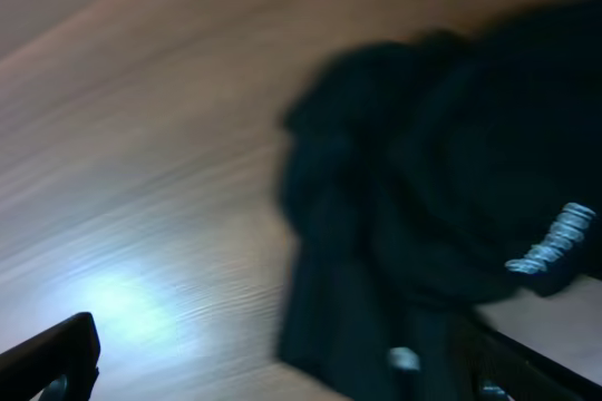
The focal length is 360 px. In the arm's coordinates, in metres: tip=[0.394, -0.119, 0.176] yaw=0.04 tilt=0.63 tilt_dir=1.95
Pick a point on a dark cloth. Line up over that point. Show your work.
Dark cloth: pixel (459, 134)
Spot straight below the gripper: (337, 286)
Error right in the image ≈ 0.080 m
Error up in the image ≈ 0.096 m
Image right, in the arm's axes = (cos(yaw), sin(yaw)) = (cos(0.04), sin(0.04)) = (0.999, 0.040)
Image up, in the arm's axes = (-sin(yaw), cos(yaw)) = (-0.040, 0.999)
Move = error right · image right + error up · image up = 0.080 · (0.999, 0.040) + 0.096 · (-0.040, 0.999) = (0.076, 0.099) m
New position = tip + move = (0.394, -0.119) + (0.076, 0.099) = (0.470, -0.020) m
Length of the move = √(0.076² + 0.099²) = 0.125 m
Lined up to begin with (within 0.02 m)? 0.125 ≥ 0.02, so no
